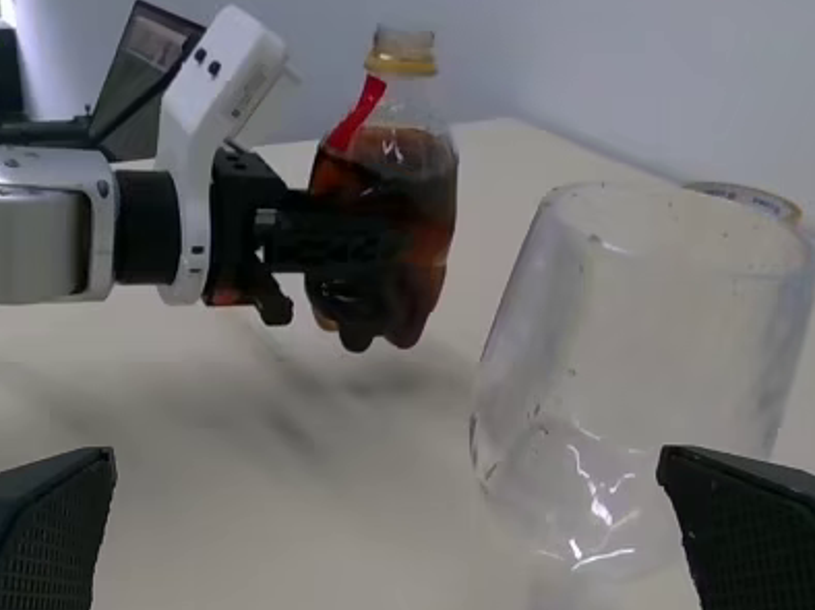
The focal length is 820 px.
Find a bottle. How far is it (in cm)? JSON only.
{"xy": [385, 162], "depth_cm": 37.5}
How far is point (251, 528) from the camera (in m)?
0.352
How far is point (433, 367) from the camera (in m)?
0.470
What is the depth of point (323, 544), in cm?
34.6
